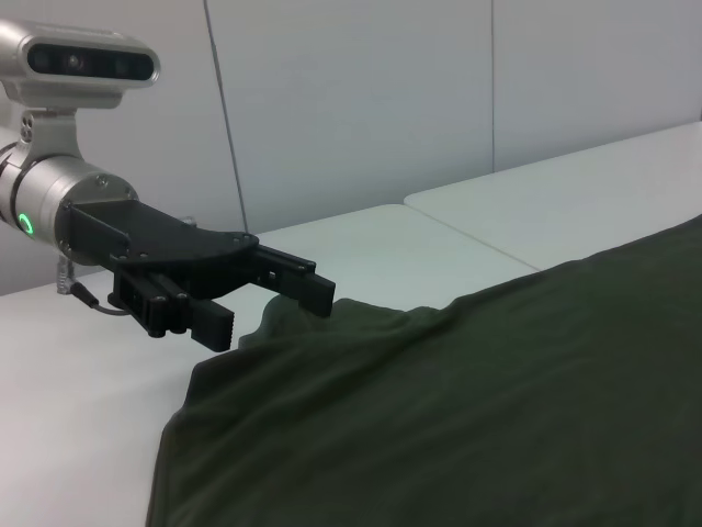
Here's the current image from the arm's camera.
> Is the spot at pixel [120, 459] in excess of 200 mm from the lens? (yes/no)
yes
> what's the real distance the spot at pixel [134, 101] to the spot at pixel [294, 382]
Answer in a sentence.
The distance of the spot at pixel [134, 101] from the spot at pixel [294, 382] is about 459 mm.
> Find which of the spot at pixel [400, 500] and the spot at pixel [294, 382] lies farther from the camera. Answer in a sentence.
From the camera's viewpoint, the farther of the spot at pixel [400, 500] and the spot at pixel [294, 382] is the spot at pixel [294, 382].
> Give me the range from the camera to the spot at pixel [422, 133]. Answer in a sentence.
The distance from the camera to the spot at pixel [422, 133] is 960 mm.
